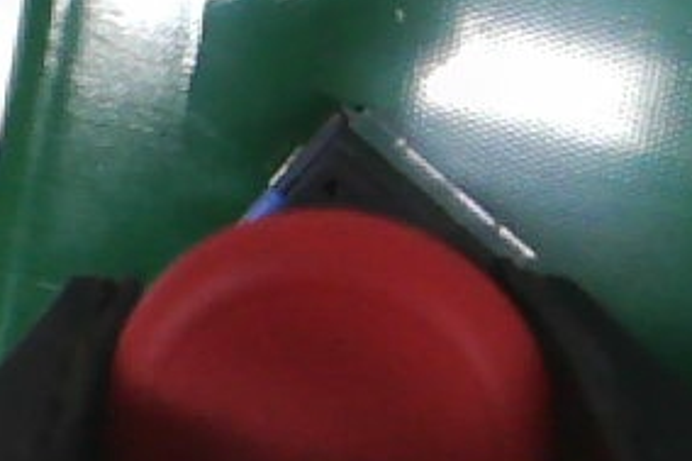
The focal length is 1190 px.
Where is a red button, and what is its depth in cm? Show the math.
Location: (335, 418)
Opposite edges: (110, 446), (549, 446)
Size in pixels = 549 − 110 = 439 px
Actual size ≈ 3.7 cm
Depth = focal length × actual size ÷ size in pixels = 1190 × 3.7 ÷ 439 = 10.0 cm
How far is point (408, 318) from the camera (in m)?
0.100
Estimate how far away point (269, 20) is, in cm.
17.2
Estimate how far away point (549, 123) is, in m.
0.172
